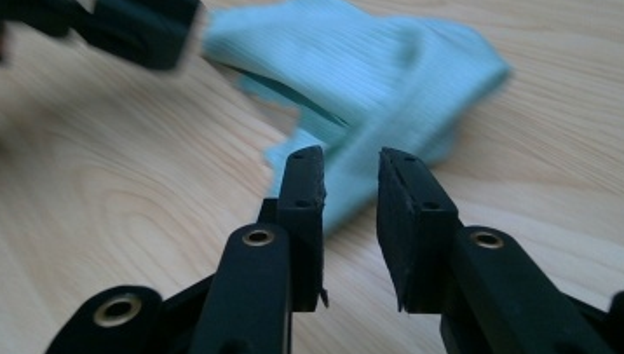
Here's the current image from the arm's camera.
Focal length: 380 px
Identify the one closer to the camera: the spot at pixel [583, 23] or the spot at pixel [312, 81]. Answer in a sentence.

I'd say the spot at pixel [312, 81].

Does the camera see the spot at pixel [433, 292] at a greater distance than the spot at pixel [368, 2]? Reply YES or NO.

NO.

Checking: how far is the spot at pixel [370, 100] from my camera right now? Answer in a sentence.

Its depth is about 157 mm.

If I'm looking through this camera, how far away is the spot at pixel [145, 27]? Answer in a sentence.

It's 184 mm away.

